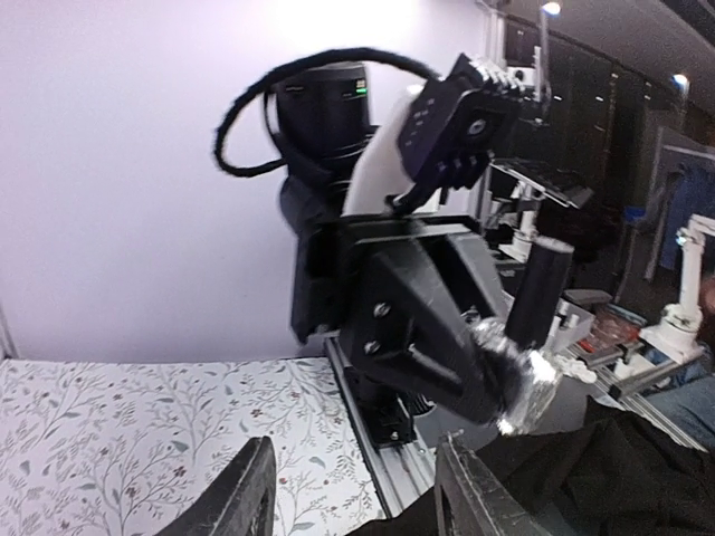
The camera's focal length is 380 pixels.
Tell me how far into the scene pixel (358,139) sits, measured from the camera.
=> 21.5 centimeters
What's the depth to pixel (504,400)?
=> 12.0 centimeters
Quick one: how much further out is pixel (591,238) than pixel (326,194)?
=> 280.3 centimeters
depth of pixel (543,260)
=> 10.9 centimeters
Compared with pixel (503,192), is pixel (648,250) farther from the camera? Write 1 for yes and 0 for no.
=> 1
